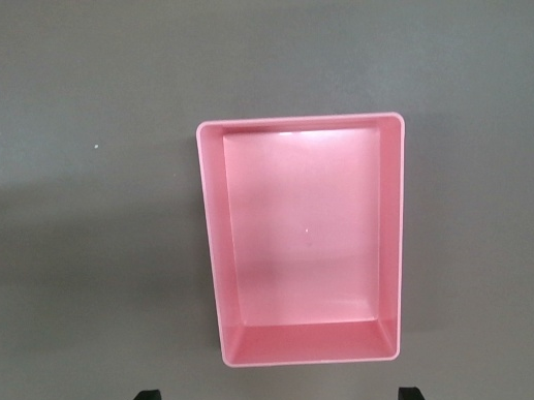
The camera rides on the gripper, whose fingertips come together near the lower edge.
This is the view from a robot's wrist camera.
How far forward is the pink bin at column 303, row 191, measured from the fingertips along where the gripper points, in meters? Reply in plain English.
Roughly 0.43 meters.
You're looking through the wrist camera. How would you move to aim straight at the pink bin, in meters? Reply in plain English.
It needs 0.01 meters to the right and 0.09 meters up.
